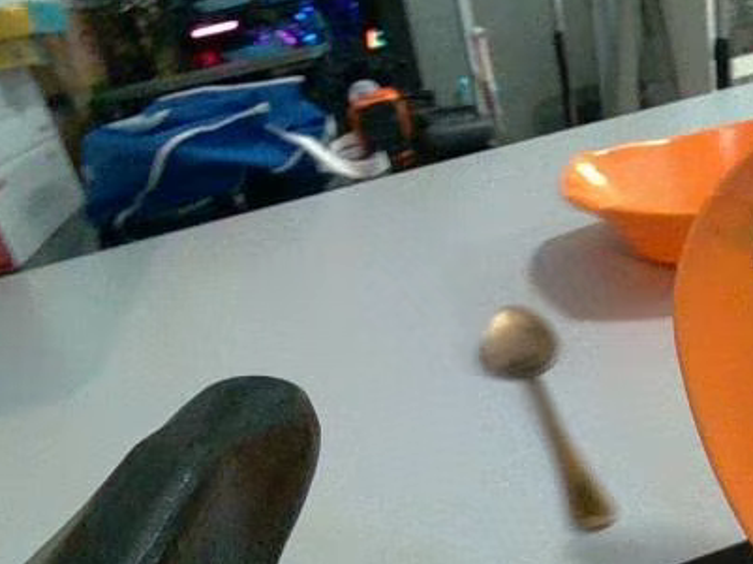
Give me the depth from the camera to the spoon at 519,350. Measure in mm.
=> 410 millimeters
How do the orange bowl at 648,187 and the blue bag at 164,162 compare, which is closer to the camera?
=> The orange bowl
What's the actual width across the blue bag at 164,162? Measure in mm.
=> 136 millimeters
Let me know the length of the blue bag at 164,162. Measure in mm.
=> 310 millimeters
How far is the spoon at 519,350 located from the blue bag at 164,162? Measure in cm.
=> 62.9 centimeters
